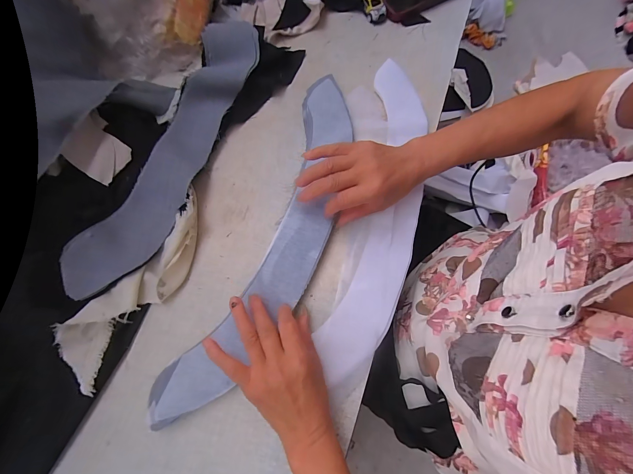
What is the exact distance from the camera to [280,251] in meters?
0.34

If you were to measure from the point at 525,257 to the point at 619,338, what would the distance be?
0.08 m

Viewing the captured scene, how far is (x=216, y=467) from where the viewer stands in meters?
0.29

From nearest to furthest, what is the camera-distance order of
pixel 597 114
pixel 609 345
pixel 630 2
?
pixel 609 345 → pixel 597 114 → pixel 630 2

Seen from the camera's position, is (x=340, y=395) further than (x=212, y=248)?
No

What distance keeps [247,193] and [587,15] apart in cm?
153.3

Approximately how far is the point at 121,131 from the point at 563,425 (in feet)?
1.62

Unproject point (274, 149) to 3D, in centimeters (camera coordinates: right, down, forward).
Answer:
(-5.9, -12.5, 39.5)

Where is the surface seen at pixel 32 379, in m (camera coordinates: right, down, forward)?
(-0.298, 0.150, 0.292)

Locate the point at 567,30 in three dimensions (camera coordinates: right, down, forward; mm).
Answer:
(956, -786, 1057)

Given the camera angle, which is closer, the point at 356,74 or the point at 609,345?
the point at 609,345

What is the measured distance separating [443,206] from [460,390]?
0.67 meters

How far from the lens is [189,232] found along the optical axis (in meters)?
0.34

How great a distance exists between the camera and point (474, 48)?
1.00 m

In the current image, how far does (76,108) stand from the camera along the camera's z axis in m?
0.32

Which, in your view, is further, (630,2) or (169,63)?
(630,2)

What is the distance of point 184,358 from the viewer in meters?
0.30

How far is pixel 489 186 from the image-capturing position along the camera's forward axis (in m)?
0.75

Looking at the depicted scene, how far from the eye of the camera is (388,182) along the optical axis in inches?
11.52

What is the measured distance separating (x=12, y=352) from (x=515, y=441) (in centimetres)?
45.3

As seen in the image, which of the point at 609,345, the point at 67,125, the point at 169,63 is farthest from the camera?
the point at 169,63

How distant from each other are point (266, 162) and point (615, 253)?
35.5 centimetres

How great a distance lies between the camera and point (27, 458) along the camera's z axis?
0.28 meters
